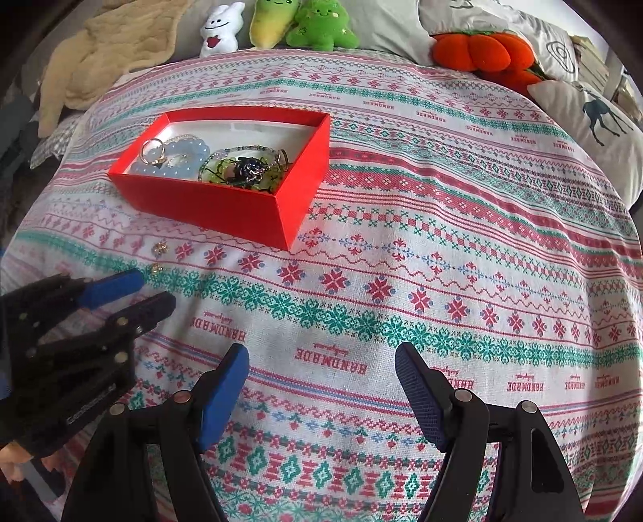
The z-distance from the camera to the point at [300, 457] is 11cm.
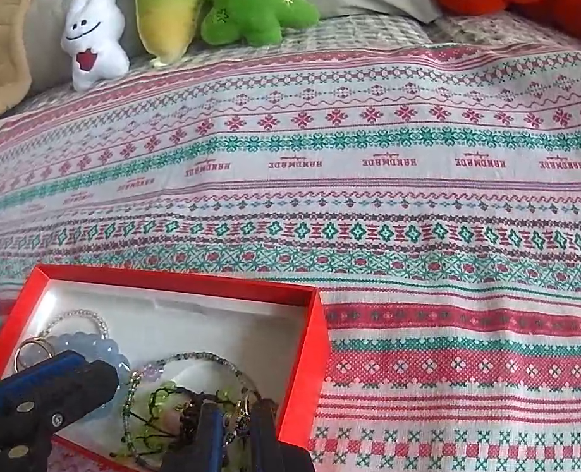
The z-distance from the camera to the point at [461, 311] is 19cm.
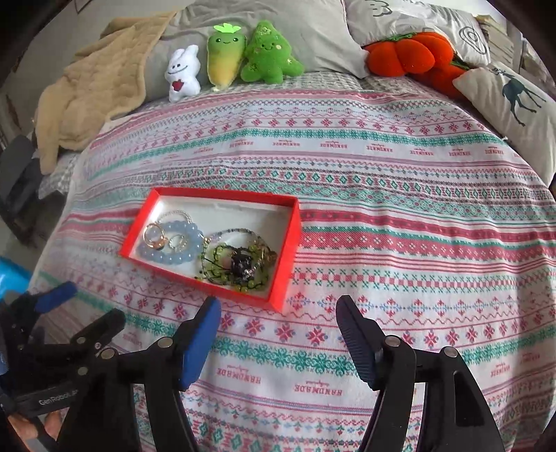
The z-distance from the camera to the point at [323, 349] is 17cm.
